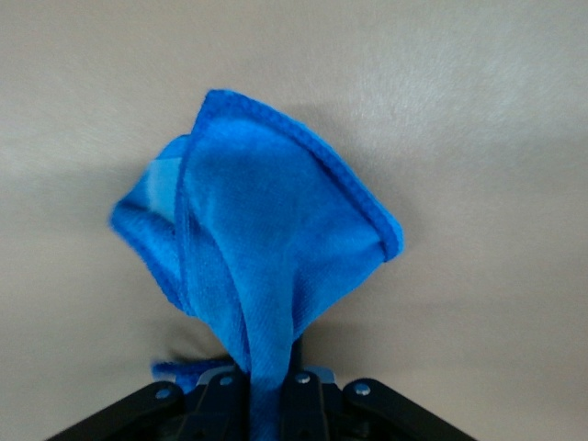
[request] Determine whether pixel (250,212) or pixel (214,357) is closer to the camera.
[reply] pixel (250,212)
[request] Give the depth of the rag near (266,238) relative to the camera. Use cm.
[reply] approx. 14.3 centimeters
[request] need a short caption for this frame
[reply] Blue cloth at the gripper over a beige surface
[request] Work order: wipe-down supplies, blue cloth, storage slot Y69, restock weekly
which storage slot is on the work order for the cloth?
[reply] The work order lists slot Y69.
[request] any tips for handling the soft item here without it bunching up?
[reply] Pinch it by a corner or hemmed edge, lift it slowly, and let it hang open before laying it flat.
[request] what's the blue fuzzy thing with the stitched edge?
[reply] It looks like a small microfiber cleaning cloth.
